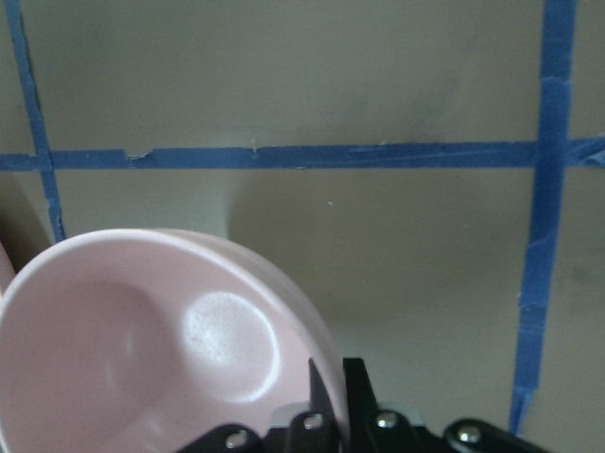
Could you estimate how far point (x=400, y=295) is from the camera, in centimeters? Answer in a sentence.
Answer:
Looking through the camera, point (x=400, y=295) is about 19.3 cm away.
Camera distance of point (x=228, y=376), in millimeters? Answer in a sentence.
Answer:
The range from the camera to point (x=228, y=376) is 211 mm.
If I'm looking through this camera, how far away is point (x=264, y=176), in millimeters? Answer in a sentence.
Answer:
Seen from the camera, point (x=264, y=176) lies at a depth of 197 mm.
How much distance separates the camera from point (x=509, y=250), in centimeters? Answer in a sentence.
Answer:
The distance between the lens and point (x=509, y=250) is 17.3 cm.
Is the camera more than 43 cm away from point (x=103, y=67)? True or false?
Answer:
false
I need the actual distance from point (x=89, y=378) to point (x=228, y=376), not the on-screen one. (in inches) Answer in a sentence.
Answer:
The real-world distance between point (x=89, y=378) and point (x=228, y=376) is approximately 2.4 in.
